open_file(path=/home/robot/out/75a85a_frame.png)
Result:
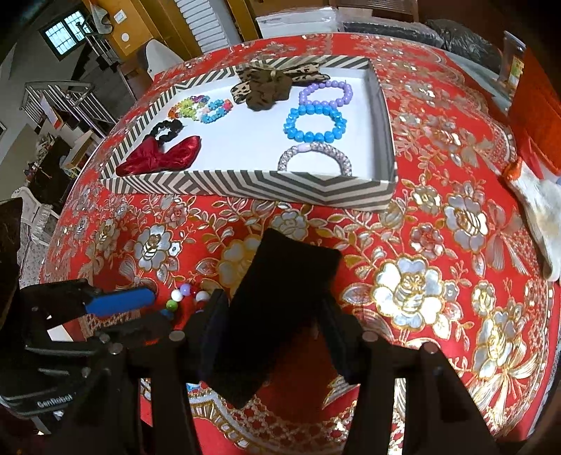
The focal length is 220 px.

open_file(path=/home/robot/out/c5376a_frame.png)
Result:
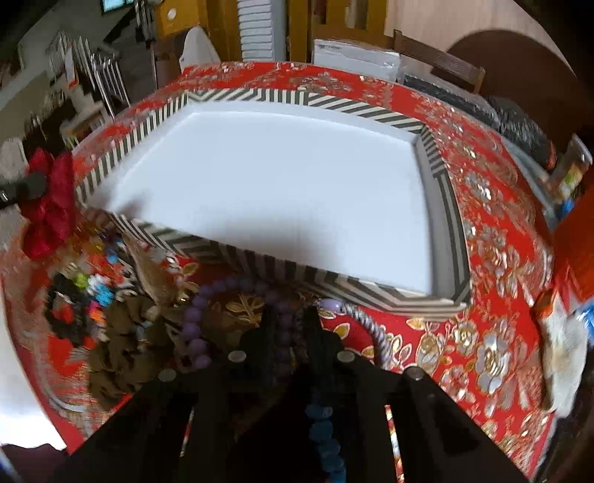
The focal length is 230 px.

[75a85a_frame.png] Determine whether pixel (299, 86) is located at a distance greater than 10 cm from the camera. Yes.
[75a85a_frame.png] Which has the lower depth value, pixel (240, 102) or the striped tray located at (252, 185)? striped tray located at (252, 185)
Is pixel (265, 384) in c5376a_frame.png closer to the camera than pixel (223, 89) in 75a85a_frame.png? Yes.
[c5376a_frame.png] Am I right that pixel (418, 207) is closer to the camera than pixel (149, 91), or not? Yes.
